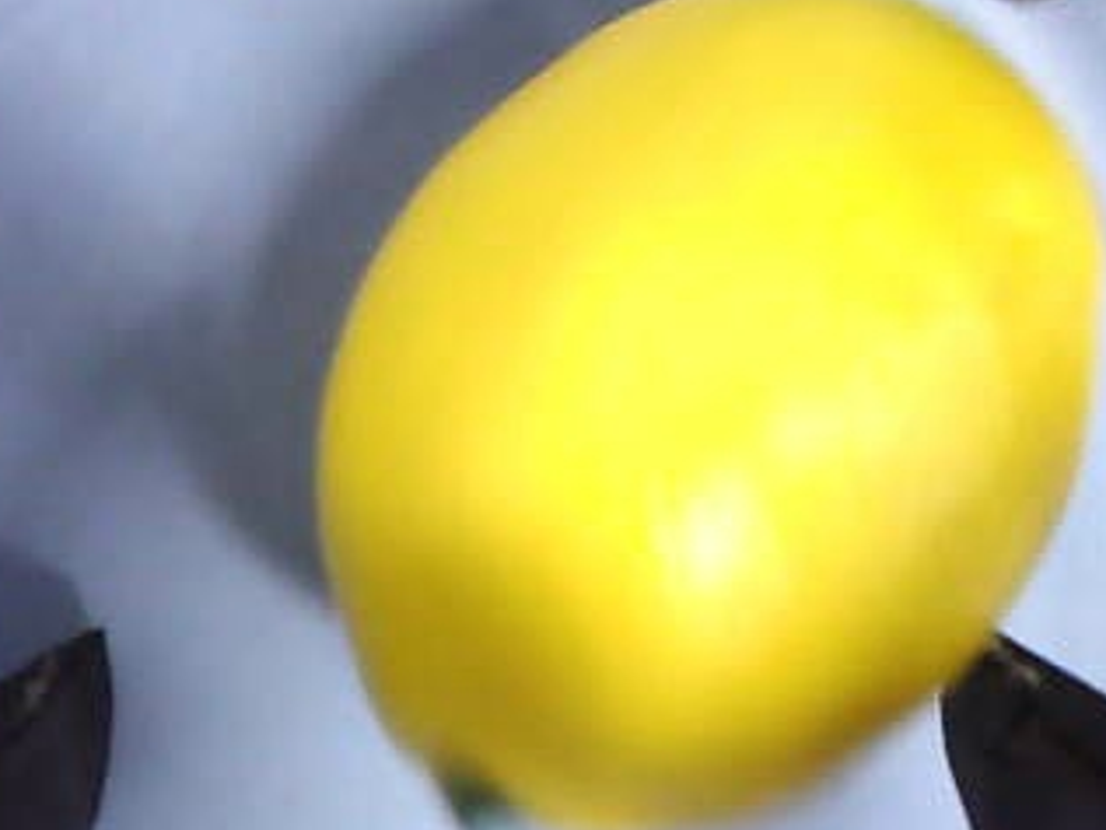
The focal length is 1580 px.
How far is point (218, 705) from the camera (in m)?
0.14
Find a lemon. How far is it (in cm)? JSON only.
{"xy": [705, 407], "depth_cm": 9.9}
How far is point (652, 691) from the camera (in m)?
0.10
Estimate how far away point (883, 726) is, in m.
0.11
